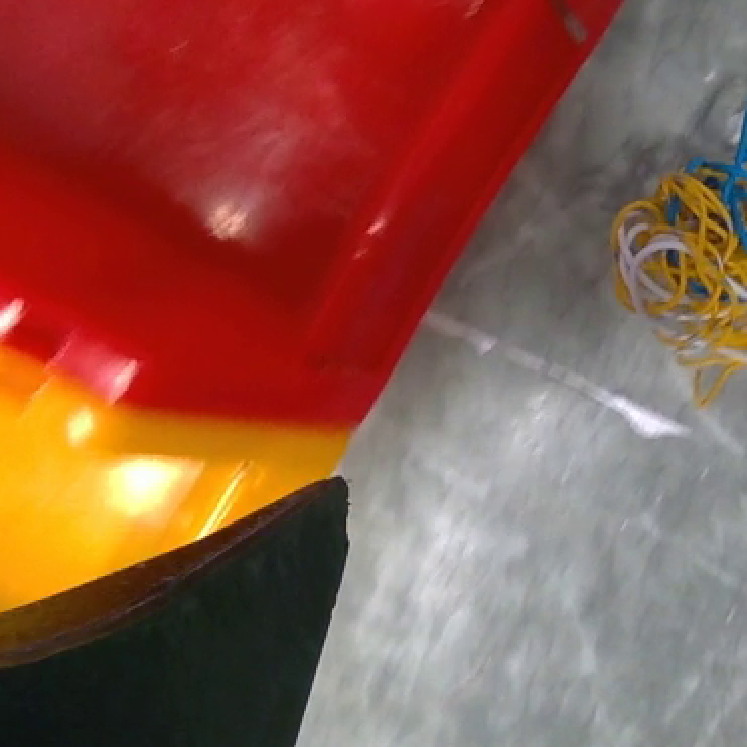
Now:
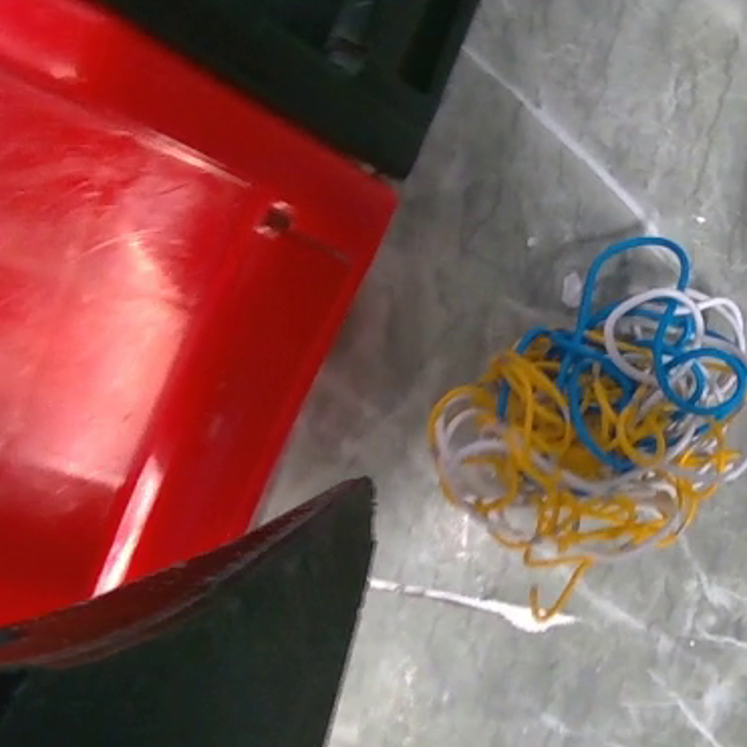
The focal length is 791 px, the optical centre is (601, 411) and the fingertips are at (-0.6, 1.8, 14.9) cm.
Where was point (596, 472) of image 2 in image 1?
out of view
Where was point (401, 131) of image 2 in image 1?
out of view
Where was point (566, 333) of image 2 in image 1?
[726, 164]
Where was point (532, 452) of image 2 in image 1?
[704, 257]
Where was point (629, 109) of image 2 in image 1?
out of view
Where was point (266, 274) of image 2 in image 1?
[523, 33]
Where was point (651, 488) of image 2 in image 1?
out of view
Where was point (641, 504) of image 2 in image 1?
out of view
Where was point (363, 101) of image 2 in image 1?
out of view
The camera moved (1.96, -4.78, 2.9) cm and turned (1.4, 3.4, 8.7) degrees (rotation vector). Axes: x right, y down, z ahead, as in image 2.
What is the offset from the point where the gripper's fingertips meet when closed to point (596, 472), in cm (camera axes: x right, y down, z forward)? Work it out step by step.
Same point in image 1: out of view, so can't triangulate
Depth: about 18.3 cm
Right of the camera = (x - centre x) * depth / focal length = (596 - 601) * 18.3 / 791 = -0.1 cm
Down from the camera = (y - centre y) * depth / focal length = (472 - 411) * 18.3 / 791 = 1.4 cm
Offset = (right, down, depth) - fingertips = (-0.1, 1.4, 18.3) - (-0.6, 1.8, 14.9) = (0.5, -0.4, 3.4) cm
Would the fingertips close on that exact spot? no
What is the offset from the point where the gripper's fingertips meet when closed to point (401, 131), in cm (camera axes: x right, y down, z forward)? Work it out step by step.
Same point in image 1: out of view, so can't triangulate
Depth: about 14.1 cm
Right of the camera = (x - centre x) * depth / focal length = (401 - 601) * 14.1 / 791 = -3.6 cm
Down from the camera = (y - centre y) * depth / focal length = (131 - 411) * 14.1 / 791 = -5.0 cm
Offset = (right, down, depth) - fingertips = (-3.6, -5.0, 14.1) - (-0.6, 1.8, 14.9) = (-3.0, -6.8, -0.8) cm
Would the fingertips close on that exact spot? no
